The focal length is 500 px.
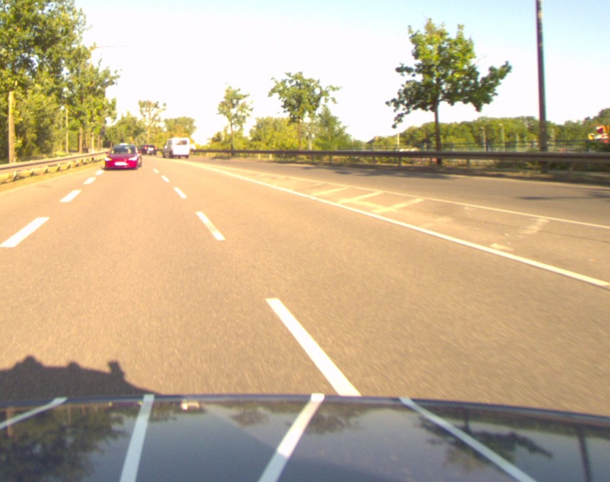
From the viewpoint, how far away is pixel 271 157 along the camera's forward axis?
37.9 metres

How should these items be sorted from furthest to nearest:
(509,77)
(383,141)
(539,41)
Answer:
(383,141), (509,77), (539,41)

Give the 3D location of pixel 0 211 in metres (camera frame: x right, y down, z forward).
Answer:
(-7.55, -0.53, 11.14)

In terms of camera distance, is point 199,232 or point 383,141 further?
point 383,141

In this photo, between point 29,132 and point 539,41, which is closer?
point 539,41

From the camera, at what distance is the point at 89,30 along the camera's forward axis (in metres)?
17.6

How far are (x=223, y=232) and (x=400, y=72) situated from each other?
688 inches

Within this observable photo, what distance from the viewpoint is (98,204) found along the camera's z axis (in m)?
12.6

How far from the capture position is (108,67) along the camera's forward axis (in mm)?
26978

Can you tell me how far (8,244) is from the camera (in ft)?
24.6

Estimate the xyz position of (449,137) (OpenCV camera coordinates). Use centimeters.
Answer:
(696, -545, 2864)

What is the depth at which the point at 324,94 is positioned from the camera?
111 ft

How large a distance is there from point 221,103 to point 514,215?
35938 mm

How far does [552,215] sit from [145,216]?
8.08 metres

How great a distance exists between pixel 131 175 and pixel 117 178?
1.46 meters

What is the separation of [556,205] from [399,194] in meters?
3.49

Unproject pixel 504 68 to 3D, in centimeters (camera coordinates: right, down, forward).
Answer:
(744, -686, 2196)

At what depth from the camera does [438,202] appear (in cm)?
1356

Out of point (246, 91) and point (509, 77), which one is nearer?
point (509, 77)

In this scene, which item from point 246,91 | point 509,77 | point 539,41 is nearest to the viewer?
point 539,41

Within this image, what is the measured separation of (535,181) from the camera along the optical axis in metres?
18.5

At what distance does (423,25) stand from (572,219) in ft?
45.9

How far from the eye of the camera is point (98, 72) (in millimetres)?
26866
